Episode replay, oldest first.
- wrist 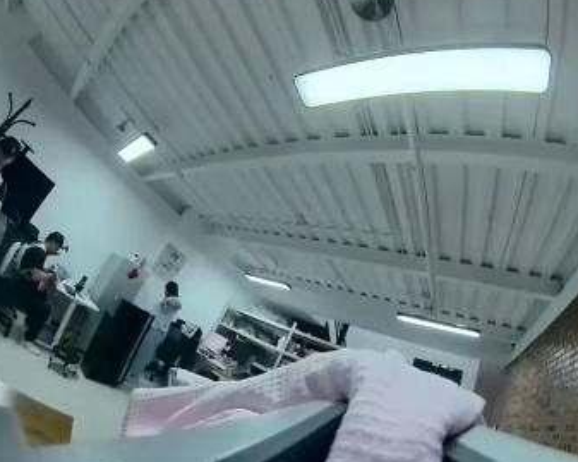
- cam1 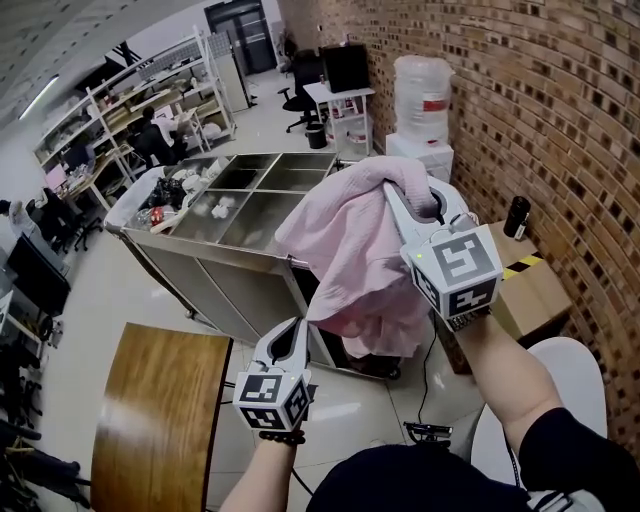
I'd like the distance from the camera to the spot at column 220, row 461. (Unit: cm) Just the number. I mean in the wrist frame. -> 5.6
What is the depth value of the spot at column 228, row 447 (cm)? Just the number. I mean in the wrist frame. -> 6.2
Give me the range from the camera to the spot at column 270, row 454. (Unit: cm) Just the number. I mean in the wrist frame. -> 6.0
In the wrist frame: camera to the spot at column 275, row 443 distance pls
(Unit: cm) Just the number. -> 6.4
